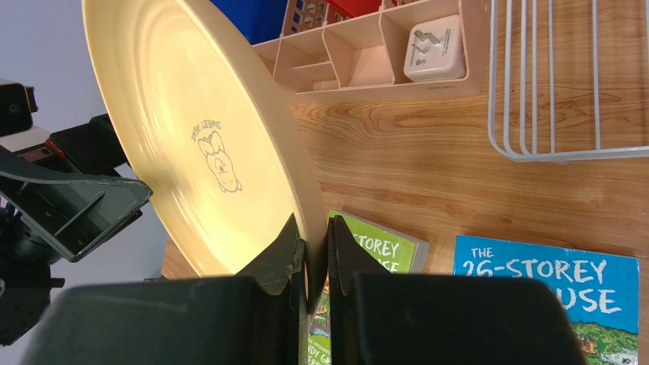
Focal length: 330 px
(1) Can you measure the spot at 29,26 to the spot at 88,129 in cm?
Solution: 48.4 cm.
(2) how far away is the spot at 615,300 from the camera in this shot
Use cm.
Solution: 23.5 cm.
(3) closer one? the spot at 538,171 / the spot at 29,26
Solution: The spot at 538,171.
